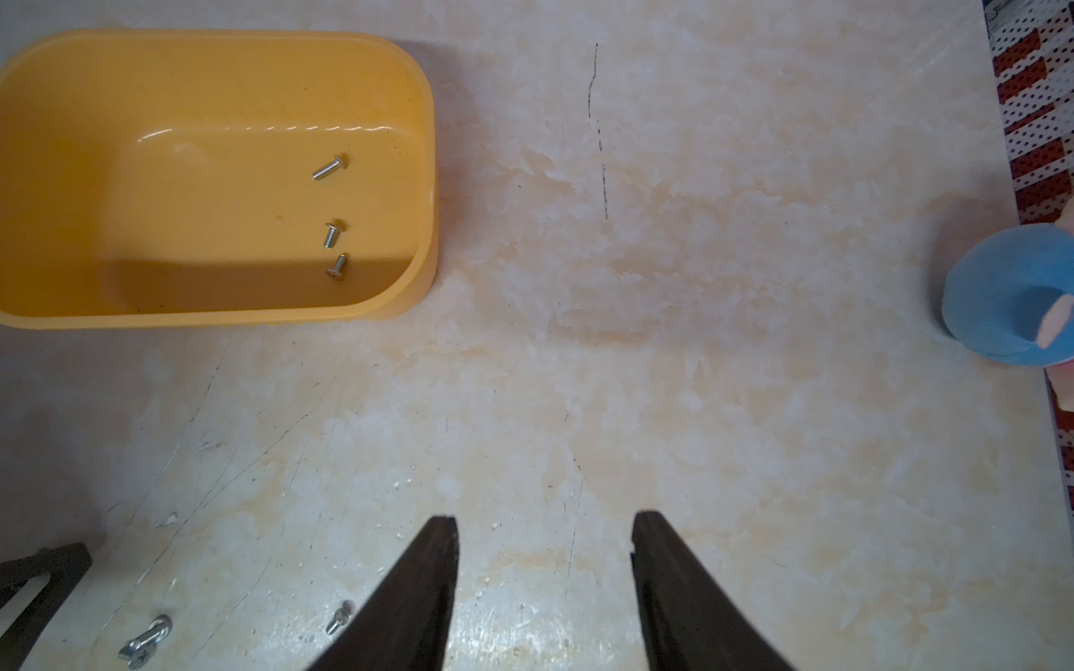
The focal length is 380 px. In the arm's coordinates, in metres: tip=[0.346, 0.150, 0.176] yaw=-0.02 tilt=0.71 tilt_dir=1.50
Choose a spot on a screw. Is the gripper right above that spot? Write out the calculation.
Screw: pixel (337, 164)
Going straight down, the gripper lands at: (529, 475)
Offset right in the image ≈ -0.145 m
Offset up in the image ≈ 0.203 m
Image right, in the arm's axes = (cos(yaw), sin(yaw)) = (cos(-0.02), sin(-0.02)) = (1.000, -0.020)
Image up, in the arm's axes = (-sin(yaw), cos(yaw)) = (0.020, 1.000)
Move = offset right × image right + offset up × image up = -0.145 × (1.000, -0.020) + 0.203 × (0.020, 1.000) = (-0.141, 0.206) m
Target = tip + move = (0.346, 0.150) + (-0.141, 0.206) = (0.205, 0.356) m
Length of the move = √((-0.141)² + 0.206²) = 0.250 m
Lined up (within 0.02 m)? 0.250 ≥ 0.02, so no
